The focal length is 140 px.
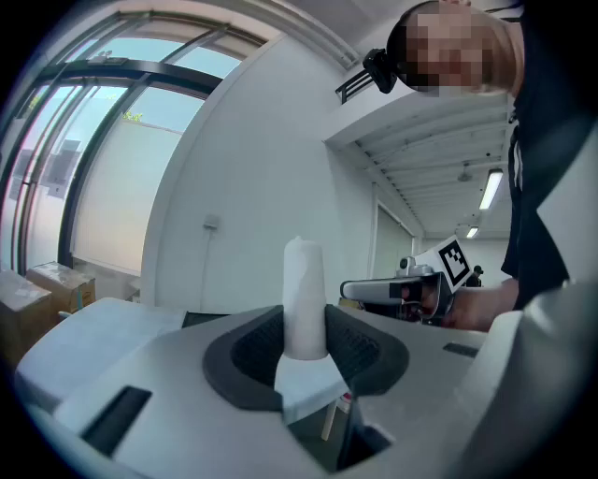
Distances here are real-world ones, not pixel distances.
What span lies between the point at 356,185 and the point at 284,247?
4.219ft

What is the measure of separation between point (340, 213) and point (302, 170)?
0.61 meters

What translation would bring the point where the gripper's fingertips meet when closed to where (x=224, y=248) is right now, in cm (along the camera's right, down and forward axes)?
(-49.4, 1.0, 73.3)

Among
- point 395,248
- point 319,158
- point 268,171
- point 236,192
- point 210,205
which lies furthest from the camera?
point 395,248

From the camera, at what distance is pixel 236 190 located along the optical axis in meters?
0.89

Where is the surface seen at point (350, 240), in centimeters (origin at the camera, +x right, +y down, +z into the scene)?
(59.0, 2.7, 159.1)

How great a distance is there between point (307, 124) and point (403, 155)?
129.8cm

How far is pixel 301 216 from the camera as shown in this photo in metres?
1.19

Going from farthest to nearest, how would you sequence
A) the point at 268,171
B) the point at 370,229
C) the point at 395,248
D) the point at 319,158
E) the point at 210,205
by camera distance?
the point at 395,248 → the point at 370,229 → the point at 319,158 → the point at 268,171 → the point at 210,205

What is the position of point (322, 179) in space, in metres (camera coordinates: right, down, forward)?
(0.227, -0.599, 1.347)

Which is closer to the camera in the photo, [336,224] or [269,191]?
[269,191]

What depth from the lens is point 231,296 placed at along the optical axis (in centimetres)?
85.0

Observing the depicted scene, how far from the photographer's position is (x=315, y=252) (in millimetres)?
107

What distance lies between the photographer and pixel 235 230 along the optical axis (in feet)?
2.91

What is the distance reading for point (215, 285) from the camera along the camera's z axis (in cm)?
79.7

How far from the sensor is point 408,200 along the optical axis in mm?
2491

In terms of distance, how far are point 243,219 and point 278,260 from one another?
40.0 centimetres

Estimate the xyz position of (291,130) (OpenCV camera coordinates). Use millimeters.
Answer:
(-87, -1020, 1138)

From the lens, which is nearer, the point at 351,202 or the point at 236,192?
the point at 236,192

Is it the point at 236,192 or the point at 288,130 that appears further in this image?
the point at 288,130

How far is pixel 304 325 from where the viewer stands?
0.295 ft

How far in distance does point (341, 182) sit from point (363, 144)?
0.65 metres

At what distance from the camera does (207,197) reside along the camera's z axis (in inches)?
30.74

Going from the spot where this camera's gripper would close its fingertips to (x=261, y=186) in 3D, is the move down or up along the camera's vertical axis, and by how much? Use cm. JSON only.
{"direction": "up", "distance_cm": 43.8}

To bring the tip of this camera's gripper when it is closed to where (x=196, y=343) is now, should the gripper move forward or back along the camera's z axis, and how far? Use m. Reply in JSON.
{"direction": "back", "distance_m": 0.066}

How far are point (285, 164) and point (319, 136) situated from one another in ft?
2.11

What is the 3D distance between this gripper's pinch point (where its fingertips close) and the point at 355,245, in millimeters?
1669
